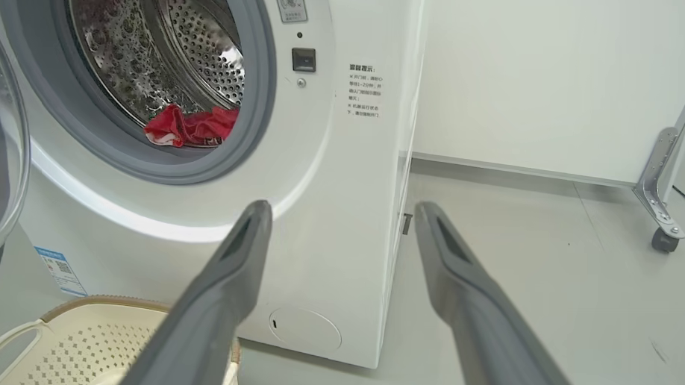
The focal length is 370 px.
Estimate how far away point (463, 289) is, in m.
0.075
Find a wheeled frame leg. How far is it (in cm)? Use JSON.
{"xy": [668, 233], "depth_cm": 74.7}
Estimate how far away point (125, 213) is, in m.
0.492
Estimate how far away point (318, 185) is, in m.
0.370
